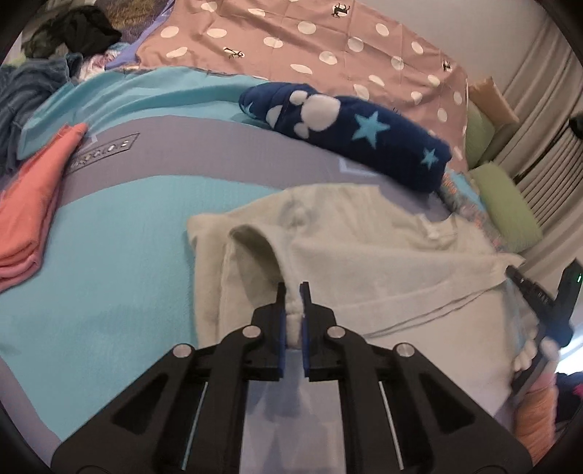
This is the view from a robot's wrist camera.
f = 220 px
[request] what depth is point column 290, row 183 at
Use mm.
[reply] 216 mm
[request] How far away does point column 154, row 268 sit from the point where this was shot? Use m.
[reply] 0.130 m
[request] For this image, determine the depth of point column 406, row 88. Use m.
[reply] 0.695 m
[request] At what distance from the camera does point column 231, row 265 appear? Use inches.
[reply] 4.8 in
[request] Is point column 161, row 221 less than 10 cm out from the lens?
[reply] No
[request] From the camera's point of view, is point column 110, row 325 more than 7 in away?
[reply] No
